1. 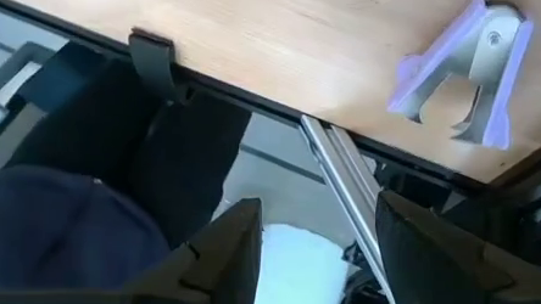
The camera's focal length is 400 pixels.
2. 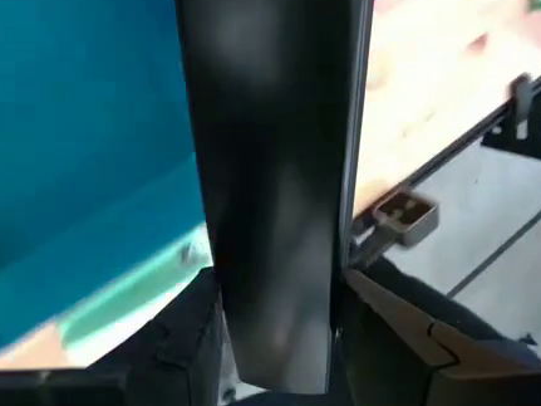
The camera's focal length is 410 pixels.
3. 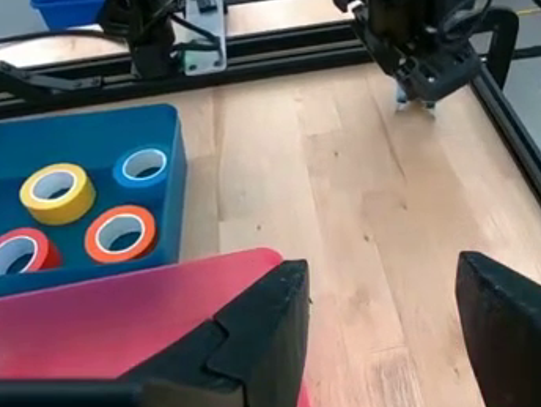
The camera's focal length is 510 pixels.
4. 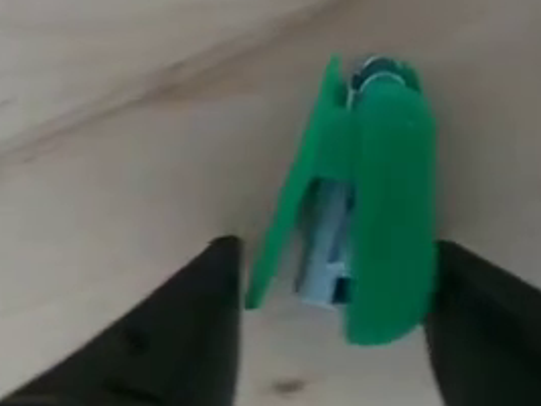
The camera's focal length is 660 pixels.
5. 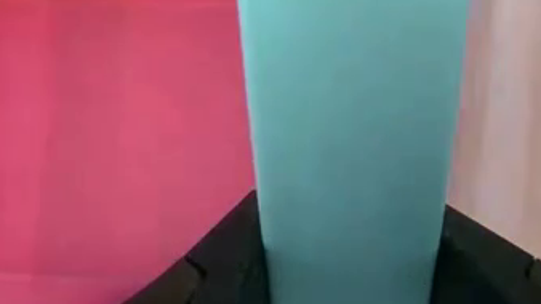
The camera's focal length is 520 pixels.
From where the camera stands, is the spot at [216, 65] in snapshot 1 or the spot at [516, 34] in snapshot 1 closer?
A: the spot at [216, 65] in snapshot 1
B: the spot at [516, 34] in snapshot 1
B: the spot at [516, 34] in snapshot 1
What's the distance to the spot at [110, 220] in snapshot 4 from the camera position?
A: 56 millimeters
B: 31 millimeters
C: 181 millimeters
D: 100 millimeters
D: 100 millimeters
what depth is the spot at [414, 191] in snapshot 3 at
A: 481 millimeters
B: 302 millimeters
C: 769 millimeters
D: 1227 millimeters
A: 481 millimeters
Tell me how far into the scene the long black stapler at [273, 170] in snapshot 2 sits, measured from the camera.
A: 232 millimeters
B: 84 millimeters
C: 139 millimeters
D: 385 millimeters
B: 84 millimeters
